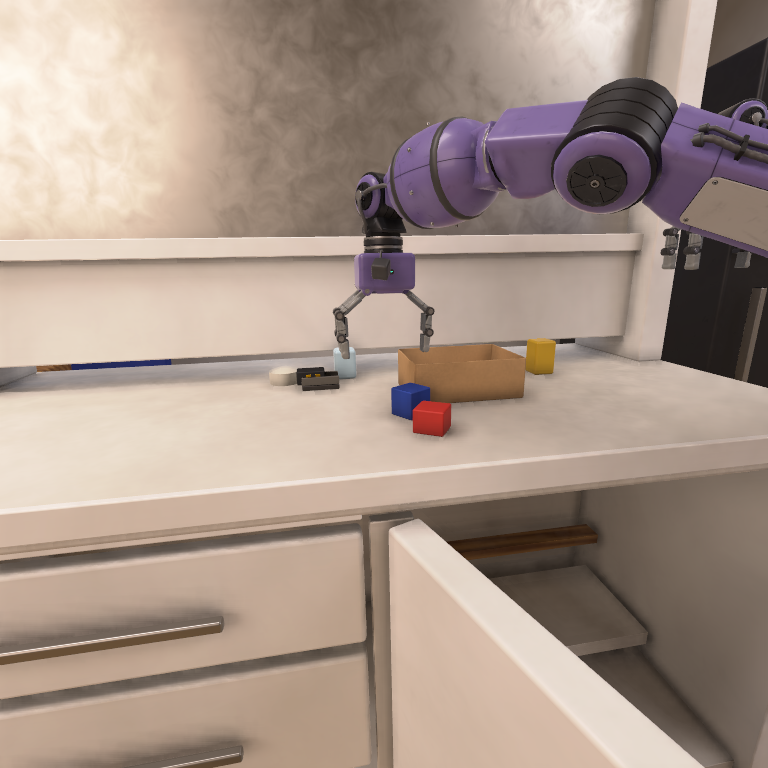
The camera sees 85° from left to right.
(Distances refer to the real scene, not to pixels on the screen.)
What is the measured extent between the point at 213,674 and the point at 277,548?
0.717 ft

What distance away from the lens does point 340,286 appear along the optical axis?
980 mm

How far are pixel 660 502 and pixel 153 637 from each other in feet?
3.695

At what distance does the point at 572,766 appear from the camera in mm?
317

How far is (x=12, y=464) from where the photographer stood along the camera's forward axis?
1.908ft

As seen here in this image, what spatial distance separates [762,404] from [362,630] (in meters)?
0.792

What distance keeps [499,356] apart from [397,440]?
39.1cm

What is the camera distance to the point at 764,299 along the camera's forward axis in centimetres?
190.6

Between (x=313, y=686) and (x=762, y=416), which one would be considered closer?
(x=313, y=686)

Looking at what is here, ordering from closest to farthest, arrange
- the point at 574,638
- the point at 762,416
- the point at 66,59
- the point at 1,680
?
the point at 1,680 → the point at 762,416 → the point at 66,59 → the point at 574,638

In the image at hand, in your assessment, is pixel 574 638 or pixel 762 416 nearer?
pixel 762 416

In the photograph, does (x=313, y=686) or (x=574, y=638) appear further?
(x=574, y=638)

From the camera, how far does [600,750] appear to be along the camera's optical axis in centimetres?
29.2

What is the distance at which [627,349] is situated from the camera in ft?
3.707

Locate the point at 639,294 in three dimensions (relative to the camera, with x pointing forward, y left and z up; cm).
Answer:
(107.6, -65.4, 22.9)

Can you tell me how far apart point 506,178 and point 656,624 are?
3.987 feet

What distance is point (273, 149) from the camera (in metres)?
0.920

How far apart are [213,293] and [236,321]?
77mm

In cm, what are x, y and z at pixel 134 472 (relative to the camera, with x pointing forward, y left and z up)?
(55.0, 32.7, -11.6)

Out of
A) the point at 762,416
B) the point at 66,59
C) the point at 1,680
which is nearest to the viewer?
the point at 1,680

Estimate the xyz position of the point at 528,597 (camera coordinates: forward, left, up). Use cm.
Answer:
(124.7, -42.8, -63.3)

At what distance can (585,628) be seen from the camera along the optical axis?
1.137 metres

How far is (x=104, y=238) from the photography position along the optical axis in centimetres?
91.1
